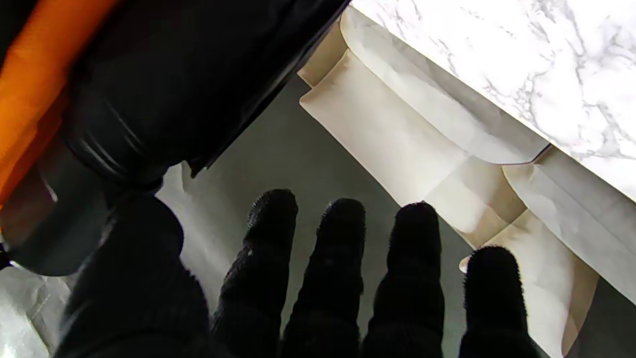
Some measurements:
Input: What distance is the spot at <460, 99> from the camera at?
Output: 64 centimetres.
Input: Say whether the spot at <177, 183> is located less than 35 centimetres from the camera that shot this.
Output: No.
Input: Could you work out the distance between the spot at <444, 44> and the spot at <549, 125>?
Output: 14 centimetres.
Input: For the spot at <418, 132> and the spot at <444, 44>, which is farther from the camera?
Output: The spot at <418, 132>.
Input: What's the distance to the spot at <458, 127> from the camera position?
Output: 64 centimetres.
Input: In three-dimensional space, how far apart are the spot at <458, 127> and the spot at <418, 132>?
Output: 7 centimetres.
